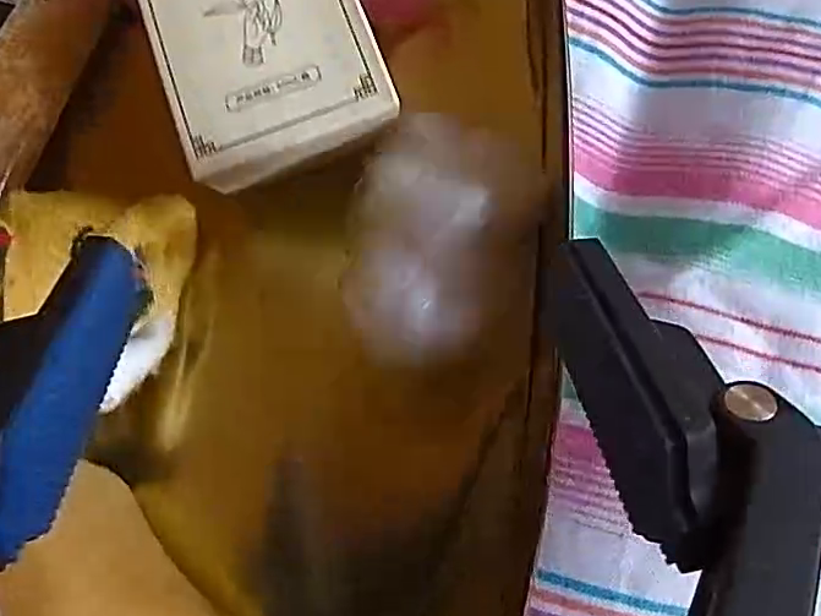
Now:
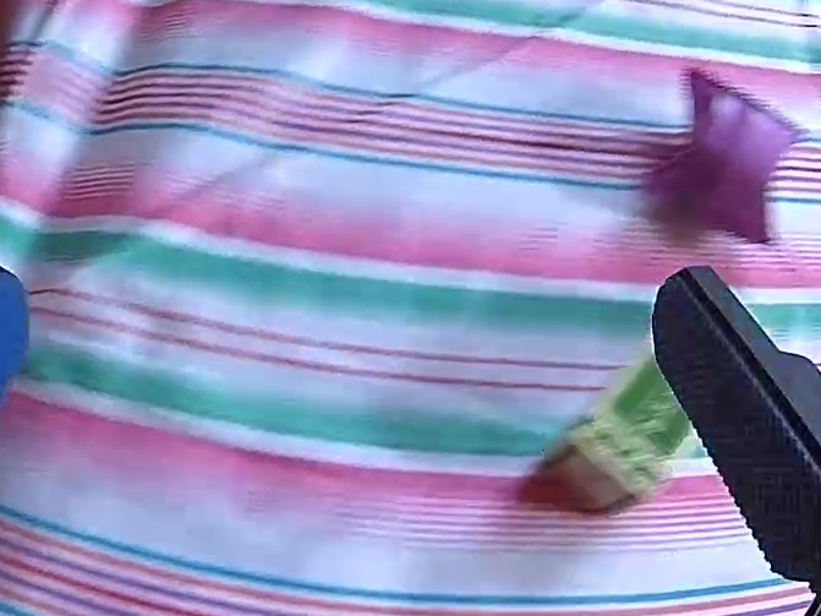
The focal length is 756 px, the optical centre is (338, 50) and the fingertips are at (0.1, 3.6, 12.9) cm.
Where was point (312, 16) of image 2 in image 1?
out of view
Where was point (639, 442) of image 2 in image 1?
out of view
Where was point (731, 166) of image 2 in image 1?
out of view
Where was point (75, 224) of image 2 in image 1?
[649, 206]
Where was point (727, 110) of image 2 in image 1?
out of view
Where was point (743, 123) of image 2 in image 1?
out of view
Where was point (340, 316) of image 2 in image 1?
out of view
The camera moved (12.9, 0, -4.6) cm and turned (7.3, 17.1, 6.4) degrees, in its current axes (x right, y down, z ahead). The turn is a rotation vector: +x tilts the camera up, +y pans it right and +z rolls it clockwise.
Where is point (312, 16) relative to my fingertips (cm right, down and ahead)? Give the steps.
In image 1: out of view, so can't triangulate
Depth by eye ≈ 31.5 cm
Right of the camera = (x − centre x) × depth / focal length = (312 − 338) × 31.5 / 756 = -1.1 cm
Down from the camera = (y − centre y) × depth / focal length = (16 − 50) × 31.5 / 756 = -1.4 cm
From the fingertips = (right, down, depth) − fingertips = (-1.1, -1.4, 31.5) − (0.1, 3.6, 12.9) = (-1.2, -5.0, 18.6) cm
Between the fingers? no
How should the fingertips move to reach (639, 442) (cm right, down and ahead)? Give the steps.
In image 1: out of view, so can't triangulate
Depth by eye ≈ 17.4 cm
Right of the camera ≈ 8.2 cm
Down from the camera ≈ 10.7 cm
From the fingertips = (right, down, depth) − fingertips = (8.2, 10.7, 17.4) − (0.1, 3.6, 12.9) = (8.1, 7.1, 4.5) cm
Between the fingers? no
